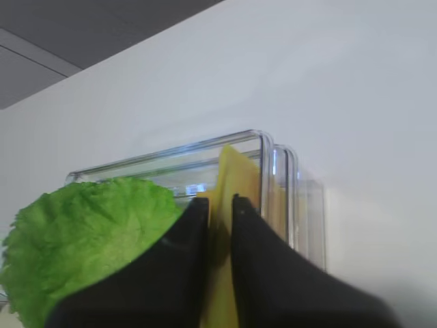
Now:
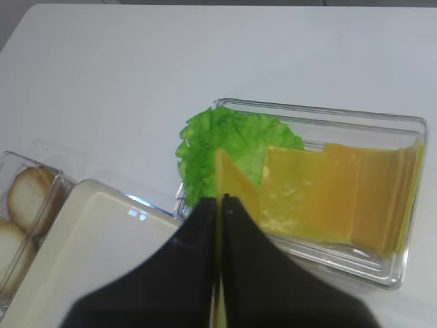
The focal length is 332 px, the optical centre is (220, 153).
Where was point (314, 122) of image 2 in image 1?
[167, 170]
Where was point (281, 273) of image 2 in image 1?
on the gripper
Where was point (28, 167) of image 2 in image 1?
out of view
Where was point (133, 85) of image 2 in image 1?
[54, 172]
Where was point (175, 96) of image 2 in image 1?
hidden
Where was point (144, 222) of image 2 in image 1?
out of view
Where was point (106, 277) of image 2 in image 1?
out of view
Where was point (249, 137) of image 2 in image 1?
[116, 210]
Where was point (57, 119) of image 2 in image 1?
[4, 230]
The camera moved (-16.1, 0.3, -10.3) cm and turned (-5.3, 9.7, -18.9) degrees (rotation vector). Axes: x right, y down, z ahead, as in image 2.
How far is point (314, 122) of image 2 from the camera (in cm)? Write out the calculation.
In image 1: (167, 170)
Lens distortion: small
Without the rotation = (167, 170) rotated by (5.3, -9.7, 18.9) degrees = (110, 111)
Disparity in x = 110 − 314 = -204 px
Pixels from centre = 110 − 220 = -110 px
Depth = (focal length × move right − pixels from centre × move ahead) ÷ disparity = (332 × (-16.1) − (-110) × (-10.3)) ÷ (-204) = (-5345.2 − 1133) ÷ (-204) = -6478.2 ÷ (-204) = 31.8 cm
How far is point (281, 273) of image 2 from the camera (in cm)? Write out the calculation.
In image 1: it moves with the camera, so can't triangulate
Estimated depth ≈ 6.8 cm
